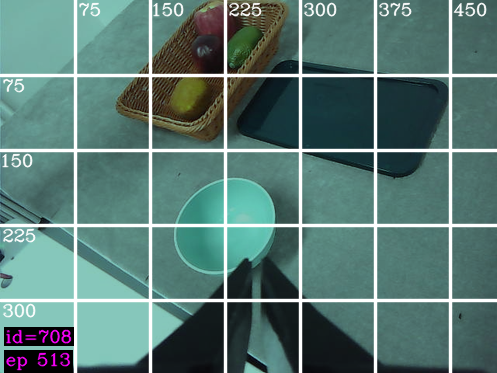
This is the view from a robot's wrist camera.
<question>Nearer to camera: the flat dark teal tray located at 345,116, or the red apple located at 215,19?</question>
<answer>flat dark teal tray</answer>
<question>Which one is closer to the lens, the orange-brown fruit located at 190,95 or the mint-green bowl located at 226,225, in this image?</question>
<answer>mint-green bowl</answer>
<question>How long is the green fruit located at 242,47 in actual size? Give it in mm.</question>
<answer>74</answer>
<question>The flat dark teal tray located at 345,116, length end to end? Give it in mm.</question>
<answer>268</answer>
